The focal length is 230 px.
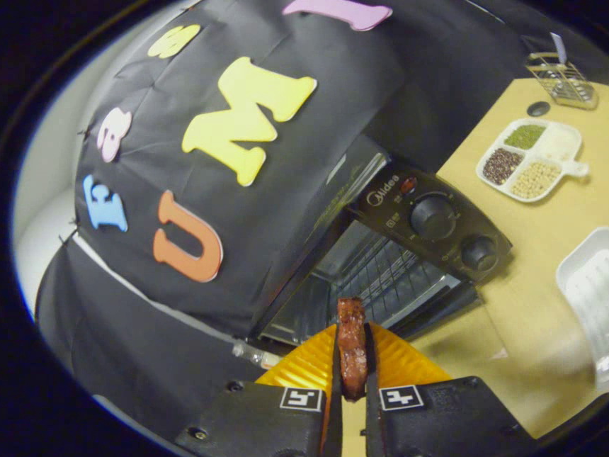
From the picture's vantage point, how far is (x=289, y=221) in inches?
24.54

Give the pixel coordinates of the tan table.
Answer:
(602, 190)

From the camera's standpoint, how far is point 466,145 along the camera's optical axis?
1.237 feet

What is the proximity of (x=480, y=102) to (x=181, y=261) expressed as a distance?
3.654 feet

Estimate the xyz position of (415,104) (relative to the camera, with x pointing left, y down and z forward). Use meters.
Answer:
(-0.246, -0.355, 0.427)

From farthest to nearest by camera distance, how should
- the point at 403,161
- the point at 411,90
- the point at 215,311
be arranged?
the point at 215,311
the point at 411,90
the point at 403,161

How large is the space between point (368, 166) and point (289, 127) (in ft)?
1.428

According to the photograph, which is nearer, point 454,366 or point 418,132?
point 454,366

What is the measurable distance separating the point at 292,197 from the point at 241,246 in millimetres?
243

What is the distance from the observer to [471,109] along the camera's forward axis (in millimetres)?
391

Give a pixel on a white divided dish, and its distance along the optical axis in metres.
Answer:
(530, 159), 0.179 metres

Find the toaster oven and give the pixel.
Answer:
[389,254]

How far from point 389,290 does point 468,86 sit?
2.029ft

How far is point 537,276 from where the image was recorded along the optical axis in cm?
13.5

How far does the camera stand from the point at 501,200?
9.34 inches

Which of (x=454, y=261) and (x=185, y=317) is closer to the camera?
(x=454, y=261)

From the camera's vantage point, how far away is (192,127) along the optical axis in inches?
22.11

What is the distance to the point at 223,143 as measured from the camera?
0.569 m

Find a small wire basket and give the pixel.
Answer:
[563, 81]

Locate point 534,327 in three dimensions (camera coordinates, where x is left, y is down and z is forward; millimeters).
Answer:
(-209, 110, 107)

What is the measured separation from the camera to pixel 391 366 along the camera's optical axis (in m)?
0.081

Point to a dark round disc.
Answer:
[538, 108]
